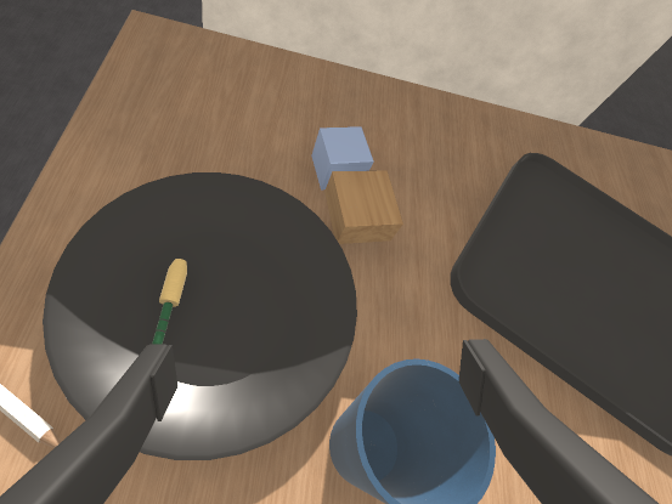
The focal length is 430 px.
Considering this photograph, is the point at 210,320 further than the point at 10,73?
No

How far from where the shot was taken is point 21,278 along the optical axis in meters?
0.28

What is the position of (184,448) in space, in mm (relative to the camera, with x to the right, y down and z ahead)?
(-88, 114, 246)

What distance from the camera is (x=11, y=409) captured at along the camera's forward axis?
24.2 cm

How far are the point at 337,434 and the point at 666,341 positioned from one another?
324 mm

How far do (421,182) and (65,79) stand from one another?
1405 millimetres

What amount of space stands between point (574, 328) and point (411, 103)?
0.891 feet

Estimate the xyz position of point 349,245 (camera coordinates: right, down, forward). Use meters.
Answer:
(0.011, -0.005, 0.360)

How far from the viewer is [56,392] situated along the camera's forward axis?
0.852 feet

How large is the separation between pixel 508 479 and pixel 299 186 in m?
0.27

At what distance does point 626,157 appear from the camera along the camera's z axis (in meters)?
0.51

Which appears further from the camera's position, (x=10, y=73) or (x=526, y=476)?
(x=10, y=73)

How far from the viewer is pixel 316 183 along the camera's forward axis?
1.249 ft

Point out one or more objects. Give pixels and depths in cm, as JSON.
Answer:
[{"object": "plug", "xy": [170, 296], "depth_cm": 28.6}, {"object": "plate", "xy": [227, 320], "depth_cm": 30.2}, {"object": "block", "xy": [362, 207], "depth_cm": 34.3}, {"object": "pencil", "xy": [3, 400], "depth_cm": 24.3}, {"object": "tray", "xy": [596, 300], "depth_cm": 39.4}, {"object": "cup", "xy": [416, 442], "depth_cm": 27.2}]

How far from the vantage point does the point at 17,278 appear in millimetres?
283

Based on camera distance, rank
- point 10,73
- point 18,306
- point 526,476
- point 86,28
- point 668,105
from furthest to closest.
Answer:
point 668,105 → point 86,28 → point 10,73 → point 18,306 → point 526,476

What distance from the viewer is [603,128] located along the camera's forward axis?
189.1cm

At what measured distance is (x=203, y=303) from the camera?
0.30 m
